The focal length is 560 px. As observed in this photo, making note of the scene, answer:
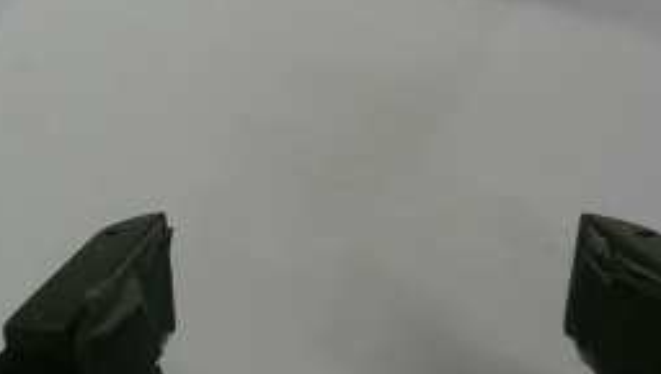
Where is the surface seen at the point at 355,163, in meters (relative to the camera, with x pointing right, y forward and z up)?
(0.007, 0.167, 0.007)

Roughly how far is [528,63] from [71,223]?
0.488 feet

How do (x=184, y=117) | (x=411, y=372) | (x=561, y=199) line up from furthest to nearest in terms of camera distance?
(x=184, y=117)
(x=561, y=199)
(x=411, y=372)

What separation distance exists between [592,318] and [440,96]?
101mm

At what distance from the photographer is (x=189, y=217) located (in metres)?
0.162

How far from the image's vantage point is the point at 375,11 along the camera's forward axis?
19.8cm

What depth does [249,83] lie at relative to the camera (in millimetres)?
186

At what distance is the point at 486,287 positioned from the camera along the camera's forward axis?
14.4 cm

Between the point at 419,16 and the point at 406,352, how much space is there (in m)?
0.115

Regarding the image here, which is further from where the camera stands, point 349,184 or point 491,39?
point 491,39

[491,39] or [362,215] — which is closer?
[362,215]

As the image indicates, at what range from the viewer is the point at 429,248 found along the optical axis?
0.495 ft

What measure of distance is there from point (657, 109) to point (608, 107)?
0.014 m

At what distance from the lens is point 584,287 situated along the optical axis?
91 millimetres

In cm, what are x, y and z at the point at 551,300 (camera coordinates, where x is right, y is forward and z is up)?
(5.6, 14.1, -2.9)

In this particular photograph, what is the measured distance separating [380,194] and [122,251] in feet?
0.299

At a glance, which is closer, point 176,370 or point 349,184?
point 176,370

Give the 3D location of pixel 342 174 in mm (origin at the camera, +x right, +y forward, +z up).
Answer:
(3, 165, 4)

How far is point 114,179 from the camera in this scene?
0.171m

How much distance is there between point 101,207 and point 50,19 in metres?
0.089

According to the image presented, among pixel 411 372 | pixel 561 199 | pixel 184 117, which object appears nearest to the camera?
pixel 411 372

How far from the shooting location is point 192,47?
19.7 cm

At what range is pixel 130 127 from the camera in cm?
18.1
